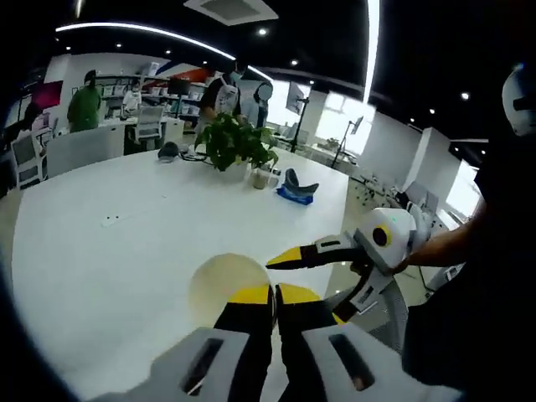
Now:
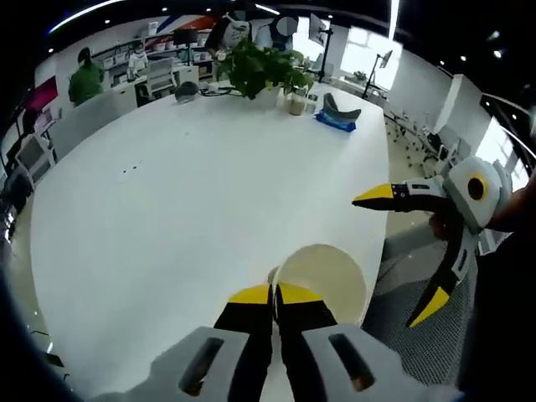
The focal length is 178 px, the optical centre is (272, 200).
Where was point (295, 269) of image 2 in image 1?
hidden
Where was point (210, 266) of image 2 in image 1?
[172, 308]
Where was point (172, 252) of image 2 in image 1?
[143, 293]
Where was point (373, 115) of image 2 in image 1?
[336, 184]
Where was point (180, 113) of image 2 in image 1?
[160, 173]
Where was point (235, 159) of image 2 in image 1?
[200, 227]
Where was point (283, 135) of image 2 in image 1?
[244, 208]
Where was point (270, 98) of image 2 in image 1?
[239, 171]
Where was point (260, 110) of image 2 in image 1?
[229, 181]
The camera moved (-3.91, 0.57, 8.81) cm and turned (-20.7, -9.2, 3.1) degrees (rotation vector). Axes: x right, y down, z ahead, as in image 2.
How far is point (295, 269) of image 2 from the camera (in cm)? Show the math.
Same point in image 1: hidden, so can't triangulate
Estimated depth ≈ 14.3 cm
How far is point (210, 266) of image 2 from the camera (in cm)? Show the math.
Same point in image 1: (172, 308)
Lens distortion: too large to triangulate
Estimated depth ≈ 24.5 cm
